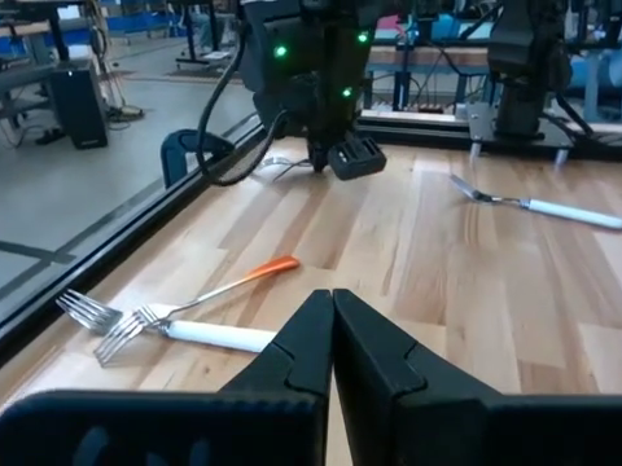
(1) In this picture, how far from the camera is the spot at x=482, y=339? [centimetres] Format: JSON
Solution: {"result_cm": 29.0}
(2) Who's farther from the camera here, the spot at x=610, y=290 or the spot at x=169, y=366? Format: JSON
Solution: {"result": "spot at x=610, y=290"}
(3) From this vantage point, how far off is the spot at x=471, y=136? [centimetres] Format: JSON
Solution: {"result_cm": 59.0}
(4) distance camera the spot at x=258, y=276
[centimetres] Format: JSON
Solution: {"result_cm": 34.5}
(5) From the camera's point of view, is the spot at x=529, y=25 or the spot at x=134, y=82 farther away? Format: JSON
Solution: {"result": "spot at x=134, y=82"}
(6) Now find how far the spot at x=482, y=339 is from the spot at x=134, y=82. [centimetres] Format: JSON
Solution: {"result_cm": 551.8}
